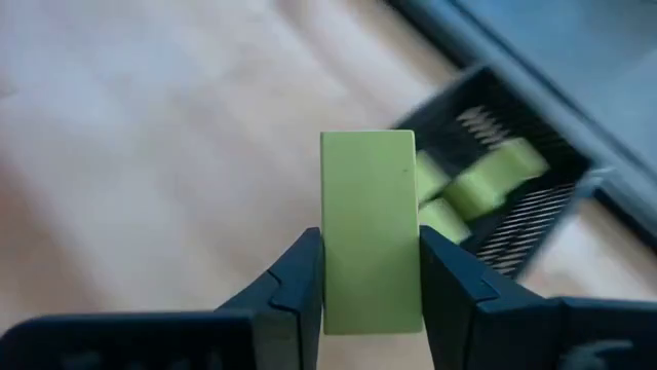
To grasp the lime green bar at column 373, row 301, the gripper must open about 1 in.
The lime green bar at column 373, row 301 appears at a camera distance of 4 in.
Measured end to end, the lime green bar at column 373, row 301 is approximately 2 in.
